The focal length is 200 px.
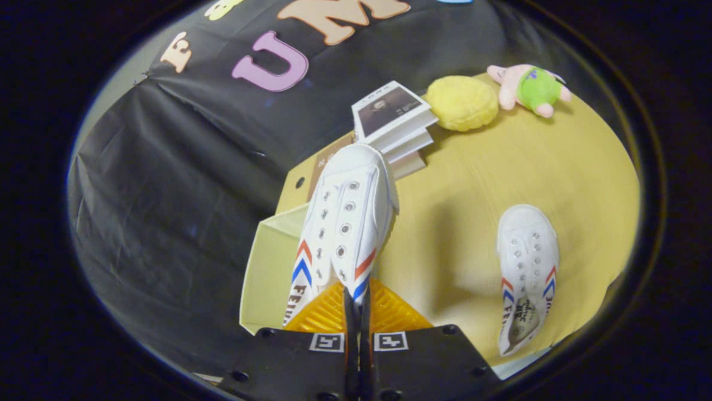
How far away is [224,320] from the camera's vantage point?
52.5cm

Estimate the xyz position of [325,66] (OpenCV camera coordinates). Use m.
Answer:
(-0.106, -0.536, 0.519)

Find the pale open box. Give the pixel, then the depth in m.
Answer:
(270, 263), 0.376 m

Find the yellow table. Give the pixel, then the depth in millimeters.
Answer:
[479,180], 280 millimeters

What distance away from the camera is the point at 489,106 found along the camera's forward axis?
255 mm

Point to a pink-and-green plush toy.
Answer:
(529,88)

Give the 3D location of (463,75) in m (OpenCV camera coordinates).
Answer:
(0.357, -0.491, 0.450)

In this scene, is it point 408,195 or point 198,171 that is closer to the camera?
point 408,195

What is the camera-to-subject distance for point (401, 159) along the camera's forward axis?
1.217 feet

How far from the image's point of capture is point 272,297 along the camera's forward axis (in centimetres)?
34.4

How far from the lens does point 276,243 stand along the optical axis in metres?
0.406

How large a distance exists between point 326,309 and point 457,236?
0.791ft

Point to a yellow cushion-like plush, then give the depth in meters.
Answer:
[462, 102], 0.276 meters

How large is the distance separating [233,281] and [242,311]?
50.6cm

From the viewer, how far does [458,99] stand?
0.914 ft

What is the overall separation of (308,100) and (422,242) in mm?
705

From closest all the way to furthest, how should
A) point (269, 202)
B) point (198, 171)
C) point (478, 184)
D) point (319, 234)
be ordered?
point (319, 234) < point (478, 184) < point (198, 171) < point (269, 202)

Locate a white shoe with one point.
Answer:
[527,270]

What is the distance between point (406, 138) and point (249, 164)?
0.850 meters

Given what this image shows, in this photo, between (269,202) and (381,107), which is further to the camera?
(269,202)

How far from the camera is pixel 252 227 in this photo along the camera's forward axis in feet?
2.716

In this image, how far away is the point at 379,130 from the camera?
35.2 centimetres
